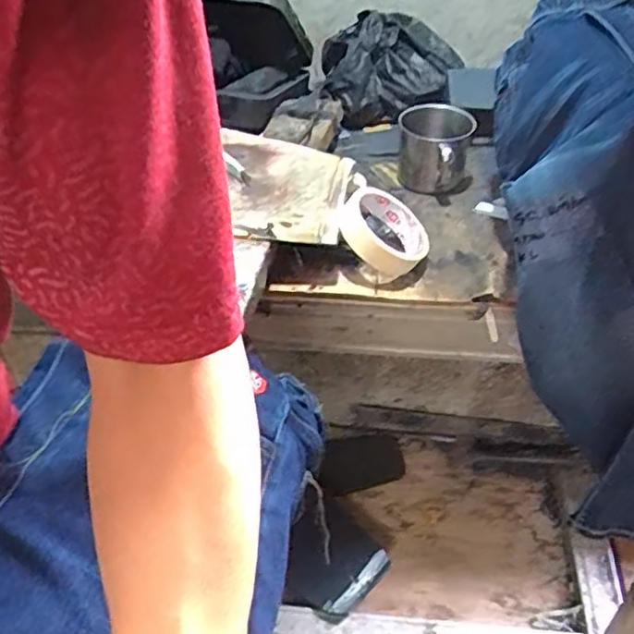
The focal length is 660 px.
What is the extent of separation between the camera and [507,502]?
1.395m

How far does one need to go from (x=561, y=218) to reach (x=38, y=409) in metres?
0.407

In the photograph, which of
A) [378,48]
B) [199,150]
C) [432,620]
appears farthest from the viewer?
[432,620]

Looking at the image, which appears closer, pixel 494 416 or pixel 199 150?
pixel 199 150

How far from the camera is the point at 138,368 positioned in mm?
299

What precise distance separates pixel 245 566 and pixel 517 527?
1.197m

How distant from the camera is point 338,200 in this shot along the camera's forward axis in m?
0.651

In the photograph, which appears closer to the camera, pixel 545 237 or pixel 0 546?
pixel 0 546

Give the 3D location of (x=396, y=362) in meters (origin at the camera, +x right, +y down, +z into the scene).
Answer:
(0.171, 0.099, 1.422)

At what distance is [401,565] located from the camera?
1.285 metres

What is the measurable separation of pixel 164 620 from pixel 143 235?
16.8cm

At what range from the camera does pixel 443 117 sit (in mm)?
748

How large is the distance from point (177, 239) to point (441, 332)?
43.1 centimetres

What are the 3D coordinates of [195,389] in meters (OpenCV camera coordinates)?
(-0.054, 0.032, 0.291)

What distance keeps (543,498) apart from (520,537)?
101mm

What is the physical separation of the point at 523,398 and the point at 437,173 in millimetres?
797

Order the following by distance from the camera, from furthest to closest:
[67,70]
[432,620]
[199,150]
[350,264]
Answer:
[432,620] → [350,264] → [199,150] → [67,70]

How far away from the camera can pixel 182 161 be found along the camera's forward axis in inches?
9.67

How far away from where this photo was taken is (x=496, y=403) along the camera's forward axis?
56.08 inches

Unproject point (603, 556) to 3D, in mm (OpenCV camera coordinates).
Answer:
(530, 443, 1214)

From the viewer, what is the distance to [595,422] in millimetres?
602

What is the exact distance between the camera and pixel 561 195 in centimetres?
48.0

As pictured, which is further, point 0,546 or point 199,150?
point 0,546
